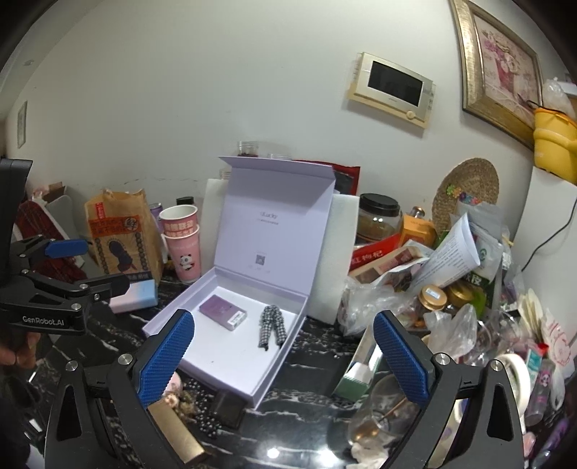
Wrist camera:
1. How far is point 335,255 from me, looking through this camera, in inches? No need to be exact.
The camera is 15 inches from point 335,255.
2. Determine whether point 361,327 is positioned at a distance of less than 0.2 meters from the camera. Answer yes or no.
No
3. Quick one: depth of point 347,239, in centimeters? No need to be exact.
I'd estimate 37 centimeters.
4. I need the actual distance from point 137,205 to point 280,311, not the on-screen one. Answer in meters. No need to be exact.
The distance is about 0.37 meters.
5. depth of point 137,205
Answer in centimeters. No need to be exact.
About 39 centimeters from the camera.
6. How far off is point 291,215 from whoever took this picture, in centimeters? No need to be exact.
41 centimeters from the camera.
